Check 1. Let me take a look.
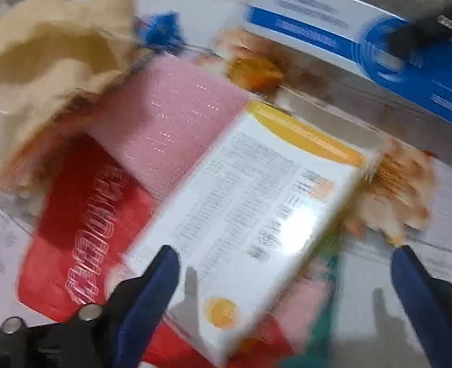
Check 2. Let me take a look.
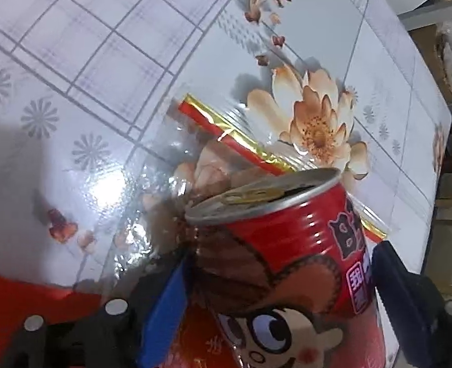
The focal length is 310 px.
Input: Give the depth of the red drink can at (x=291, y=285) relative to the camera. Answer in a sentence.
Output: The distance from the camera to the red drink can at (x=291, y=285) comes out to 8.2 cm.
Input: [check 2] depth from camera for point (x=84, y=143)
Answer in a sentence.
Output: From the lens, point (x=84, y=143) is about 10.6 cm away.
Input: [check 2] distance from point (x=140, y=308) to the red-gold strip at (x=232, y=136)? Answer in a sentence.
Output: Taking depth into account, point (x=140, y=308) and the red-gold strip at (x=232, y=136) are 8.9 cm apart.
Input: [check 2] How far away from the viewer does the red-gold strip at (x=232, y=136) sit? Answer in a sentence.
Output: The red-gold strip at (x=232, y=136) lies at roughly 14.2 cm from the camera.
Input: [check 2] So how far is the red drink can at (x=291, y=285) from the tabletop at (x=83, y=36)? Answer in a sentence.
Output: The vector from the red drink can at (x=291, y=285) to the tabletop at (x=83, y=36) has a length of 11.8 cm.
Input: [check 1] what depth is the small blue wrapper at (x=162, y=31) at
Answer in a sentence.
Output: The small blue wrapper at (x=162, y=31) is at a depth of 22.5 cm.
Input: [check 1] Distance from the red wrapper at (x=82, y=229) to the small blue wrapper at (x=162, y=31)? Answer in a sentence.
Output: distance from the small blue wrapper at (x=162, y=31) to the red wrapper at (x=82, y=229) is roughly 16.3 cm
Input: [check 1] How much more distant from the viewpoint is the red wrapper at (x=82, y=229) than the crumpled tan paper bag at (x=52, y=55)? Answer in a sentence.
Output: The red wrapper at (x=82, y=229) is more remote from the camera than the crumpled tan paper bag at (x=52, y=55) by 4.1 cm.
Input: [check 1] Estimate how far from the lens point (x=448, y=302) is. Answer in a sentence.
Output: Point (x=448, y=302) has a depth from the camera of 6.4 cm.
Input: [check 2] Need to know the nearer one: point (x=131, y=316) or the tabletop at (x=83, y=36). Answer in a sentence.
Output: Between point (x=131, y=316) and the tabletop at (x=83, y=36), the one closer to the camera is point (x=131, y=316).
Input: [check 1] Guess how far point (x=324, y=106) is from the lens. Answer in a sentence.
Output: The estimated depth of point (x=324, y=106) from the camera is 20.5 cm.
